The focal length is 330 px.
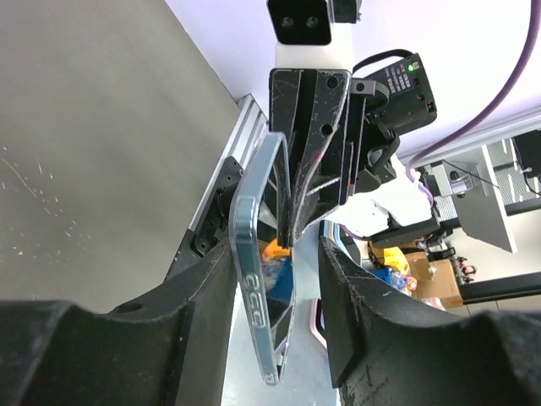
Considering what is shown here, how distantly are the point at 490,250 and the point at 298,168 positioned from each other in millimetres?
5082

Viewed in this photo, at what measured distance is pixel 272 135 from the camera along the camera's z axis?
6.52 inches

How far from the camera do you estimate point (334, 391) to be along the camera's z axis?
100 mm

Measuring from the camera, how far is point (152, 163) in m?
0.42

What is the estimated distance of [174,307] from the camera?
7.3 cm

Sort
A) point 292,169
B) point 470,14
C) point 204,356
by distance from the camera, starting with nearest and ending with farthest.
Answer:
point 204,356, point 292,169, point 470,14

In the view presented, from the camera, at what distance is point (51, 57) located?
0.34 metres

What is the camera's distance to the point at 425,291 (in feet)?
12.12

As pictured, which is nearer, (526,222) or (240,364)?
(240,364)

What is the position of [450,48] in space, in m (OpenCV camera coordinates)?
(0.317, -0.280, 0.591)

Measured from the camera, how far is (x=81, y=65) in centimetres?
36.3

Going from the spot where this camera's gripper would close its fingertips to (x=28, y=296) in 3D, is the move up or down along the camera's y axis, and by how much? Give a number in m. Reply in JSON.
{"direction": "down", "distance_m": 0.054}

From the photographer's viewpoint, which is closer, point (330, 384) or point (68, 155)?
point (68, 155)

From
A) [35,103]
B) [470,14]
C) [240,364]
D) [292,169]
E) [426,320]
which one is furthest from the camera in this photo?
[470,14]

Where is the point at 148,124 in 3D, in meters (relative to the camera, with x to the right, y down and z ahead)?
(-0.164, -0.102, 0.427)

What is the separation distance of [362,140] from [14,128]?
0.33 meters

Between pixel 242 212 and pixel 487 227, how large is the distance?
40.30 inches

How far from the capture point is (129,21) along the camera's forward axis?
454 mm

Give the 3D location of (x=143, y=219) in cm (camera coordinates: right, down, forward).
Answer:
(-15.1, 1.8, 37.7)

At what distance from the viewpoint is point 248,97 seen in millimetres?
708

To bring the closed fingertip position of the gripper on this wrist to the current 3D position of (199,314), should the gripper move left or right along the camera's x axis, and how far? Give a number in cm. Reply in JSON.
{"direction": "left", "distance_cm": 1.9}

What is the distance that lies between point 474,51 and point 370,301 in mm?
683

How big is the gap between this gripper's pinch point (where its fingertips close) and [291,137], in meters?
0.10

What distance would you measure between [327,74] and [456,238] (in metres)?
5.19

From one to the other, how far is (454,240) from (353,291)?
17.436ft

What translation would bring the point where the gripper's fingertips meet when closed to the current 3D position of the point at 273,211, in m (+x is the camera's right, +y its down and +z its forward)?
(-0.002, -0.014, 0.050)

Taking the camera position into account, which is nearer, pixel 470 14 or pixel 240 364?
pixel 240 364
